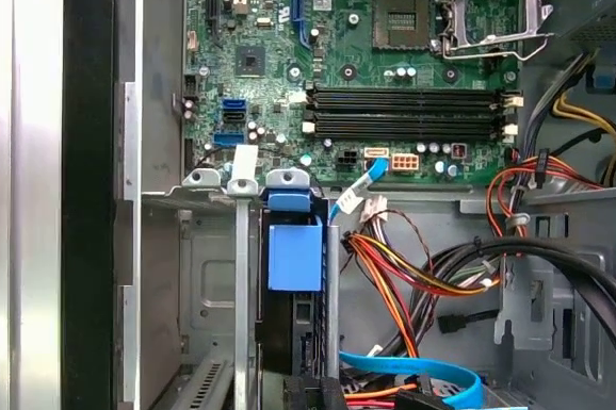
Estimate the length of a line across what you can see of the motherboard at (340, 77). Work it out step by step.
Physical size ~ 24.0 cm
Edges: (184, 77), (517, 77)
Size in the image = 517 - 184 = 333 px
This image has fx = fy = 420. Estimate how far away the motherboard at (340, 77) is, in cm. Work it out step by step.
Depth = focal length * physical size / size in the image = 420 * 24.0 / 333 = 30.3 cm
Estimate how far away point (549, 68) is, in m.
0.314
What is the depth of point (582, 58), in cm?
29.0
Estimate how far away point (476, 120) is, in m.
0.300
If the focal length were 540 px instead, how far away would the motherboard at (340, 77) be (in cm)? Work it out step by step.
Depth = focal length * physical size / size in the image = 540 * 24.0 / 333 = 38.9 cm
